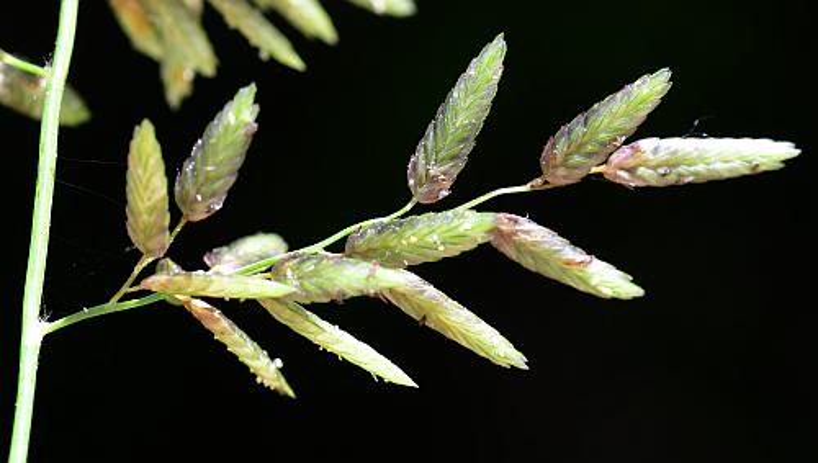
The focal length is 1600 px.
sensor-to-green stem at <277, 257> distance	0.071 m
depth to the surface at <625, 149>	0.070 m
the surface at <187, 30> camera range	0.085 m
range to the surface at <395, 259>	0.070 m
